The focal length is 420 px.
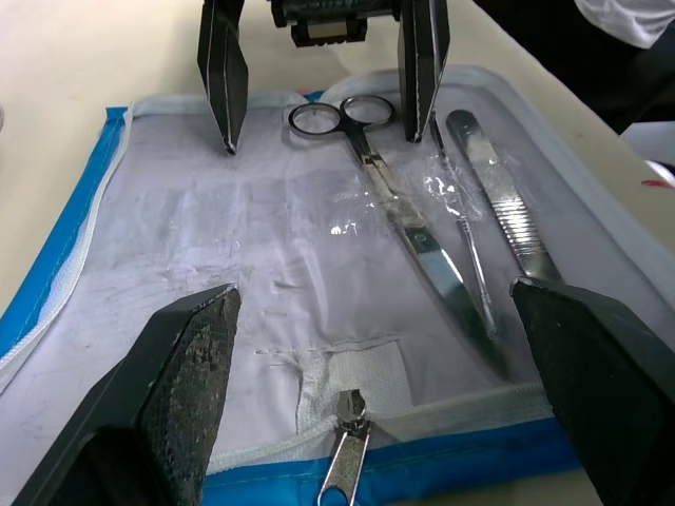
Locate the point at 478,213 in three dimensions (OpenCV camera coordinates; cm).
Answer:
(4.4, -1.2, 13.0)

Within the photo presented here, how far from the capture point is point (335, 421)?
90 millimetres

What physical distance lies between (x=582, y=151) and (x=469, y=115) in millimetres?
44

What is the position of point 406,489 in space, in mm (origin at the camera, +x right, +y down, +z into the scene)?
(13, 47, 82)

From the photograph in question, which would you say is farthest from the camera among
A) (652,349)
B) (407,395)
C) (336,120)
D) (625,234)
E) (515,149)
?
(336,120)

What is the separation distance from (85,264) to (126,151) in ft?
0.197

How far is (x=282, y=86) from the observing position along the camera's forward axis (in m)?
0.201

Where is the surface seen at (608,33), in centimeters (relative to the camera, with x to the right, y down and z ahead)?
(49.0, -39.8, 74.9)

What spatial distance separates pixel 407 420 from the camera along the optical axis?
0.089 metres

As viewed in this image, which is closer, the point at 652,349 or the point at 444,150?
the point at 652,349

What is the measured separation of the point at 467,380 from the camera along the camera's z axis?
0.309ft

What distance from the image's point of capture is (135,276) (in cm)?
12.1

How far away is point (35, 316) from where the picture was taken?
112 mm

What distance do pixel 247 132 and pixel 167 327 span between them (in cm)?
11.8

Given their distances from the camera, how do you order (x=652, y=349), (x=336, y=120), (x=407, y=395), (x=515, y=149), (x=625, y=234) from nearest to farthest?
1. (x=652, y=349)
2. (x=407, y=395)
3. (x=625, y=234)
4. (x=515, y=149)
5. (x=336, y=120)

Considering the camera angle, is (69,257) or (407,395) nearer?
(407,395)

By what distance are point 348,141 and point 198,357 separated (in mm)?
110

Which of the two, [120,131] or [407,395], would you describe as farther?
[120,131]

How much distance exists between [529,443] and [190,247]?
104mm

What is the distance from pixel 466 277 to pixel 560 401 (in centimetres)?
4.1

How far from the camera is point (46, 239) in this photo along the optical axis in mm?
132

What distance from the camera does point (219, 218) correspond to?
0.445ft

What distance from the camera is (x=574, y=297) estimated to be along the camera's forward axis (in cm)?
7.7
